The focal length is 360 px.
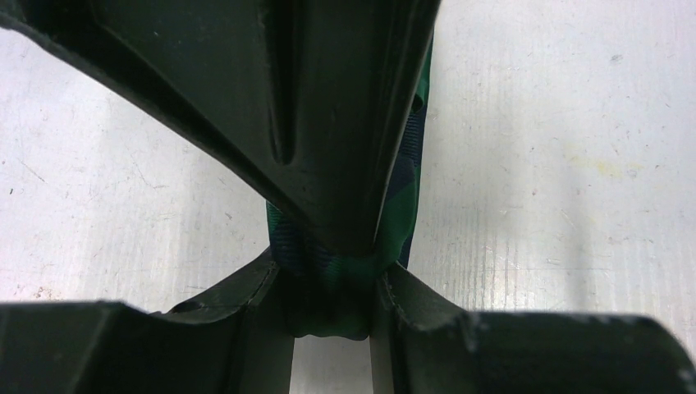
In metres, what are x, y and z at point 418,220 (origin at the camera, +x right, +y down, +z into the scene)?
(0.033, 0.008, 0.159)

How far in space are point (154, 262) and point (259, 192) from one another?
0.116 metres

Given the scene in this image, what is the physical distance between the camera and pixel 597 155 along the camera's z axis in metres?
0.155

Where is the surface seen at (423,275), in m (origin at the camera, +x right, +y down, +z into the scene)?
(0.034, 0.032, 0.155)

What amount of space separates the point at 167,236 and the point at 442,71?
0.154 meters

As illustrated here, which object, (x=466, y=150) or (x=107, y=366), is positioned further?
(x=466, y=150)

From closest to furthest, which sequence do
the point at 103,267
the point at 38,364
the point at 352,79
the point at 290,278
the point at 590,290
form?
the point at 38,364
the point at 352,79
the point at 290,278
the point at 590,290
the point at 103,267

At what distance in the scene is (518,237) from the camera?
153 mm

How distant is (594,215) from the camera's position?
0.496ft

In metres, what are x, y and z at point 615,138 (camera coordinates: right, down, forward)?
(0.119, -0.028, 0.155)

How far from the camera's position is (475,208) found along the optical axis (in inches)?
6.18

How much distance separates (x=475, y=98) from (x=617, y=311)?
0.109 m

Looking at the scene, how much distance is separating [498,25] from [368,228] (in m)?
0.139

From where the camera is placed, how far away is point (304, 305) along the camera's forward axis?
0.373ft

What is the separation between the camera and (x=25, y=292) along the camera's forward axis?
17.3cm

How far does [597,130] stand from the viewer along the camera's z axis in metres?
0.157

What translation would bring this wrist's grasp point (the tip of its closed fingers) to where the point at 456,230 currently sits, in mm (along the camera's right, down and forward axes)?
(54, -4, 7)

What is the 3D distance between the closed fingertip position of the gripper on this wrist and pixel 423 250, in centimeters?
4.0

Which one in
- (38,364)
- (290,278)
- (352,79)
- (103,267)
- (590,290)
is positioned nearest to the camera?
(38,364)

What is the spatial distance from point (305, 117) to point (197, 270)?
0.126 metres

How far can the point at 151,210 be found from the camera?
173 mm

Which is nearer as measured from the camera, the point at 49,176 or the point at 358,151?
the point at 358,151

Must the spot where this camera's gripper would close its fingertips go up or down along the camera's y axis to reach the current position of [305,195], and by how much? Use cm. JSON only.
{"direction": "up", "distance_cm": 1.8}

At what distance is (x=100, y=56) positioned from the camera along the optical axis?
0.058 meters

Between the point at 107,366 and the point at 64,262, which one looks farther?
the point at 64,262

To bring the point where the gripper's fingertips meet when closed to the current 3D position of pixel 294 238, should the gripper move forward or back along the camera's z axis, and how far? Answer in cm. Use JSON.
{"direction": "back", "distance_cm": 4.3}

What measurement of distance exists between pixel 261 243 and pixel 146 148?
0.258 feet
